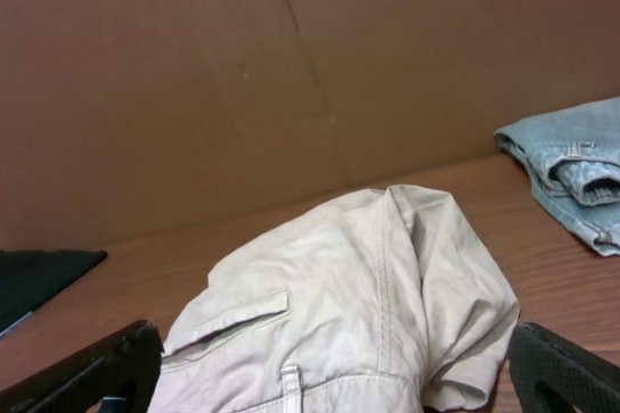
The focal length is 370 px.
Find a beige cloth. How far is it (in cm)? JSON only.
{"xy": [351, 317], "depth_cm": 24.2}
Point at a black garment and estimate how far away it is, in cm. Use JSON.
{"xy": [20, 277], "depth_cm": 72.5}
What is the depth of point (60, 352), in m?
0.476
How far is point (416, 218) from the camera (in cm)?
37.8
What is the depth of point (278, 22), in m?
0.523
